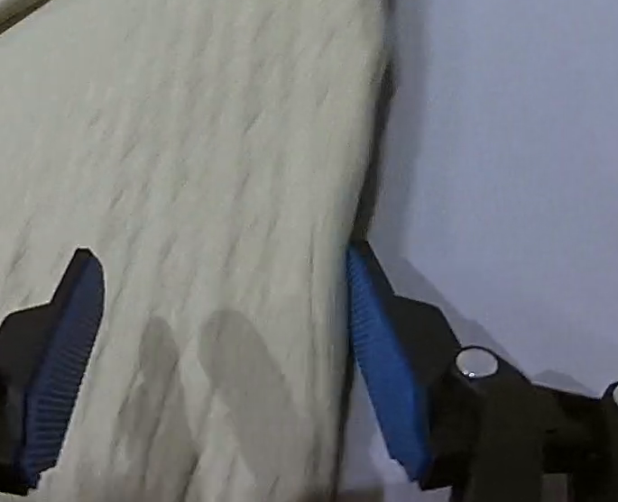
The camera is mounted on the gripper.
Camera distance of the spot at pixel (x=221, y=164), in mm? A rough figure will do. Measured from the camera, the spot at pixel (x=221, y=164) is 166 millimetres away.
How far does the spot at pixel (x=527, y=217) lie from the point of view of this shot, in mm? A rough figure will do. The photo places the spot at pixel (x=527, y=217) at a depth of 133 millimetres.
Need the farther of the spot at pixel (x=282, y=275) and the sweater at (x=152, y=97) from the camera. Of the spot at pixel (x=282, y=275) and the sweater at (x=152, y=97), the more remote from the camera is the sweater at (x=152, y=97).
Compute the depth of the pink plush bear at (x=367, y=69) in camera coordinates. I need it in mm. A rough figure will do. I can't see the pink plush bear here.
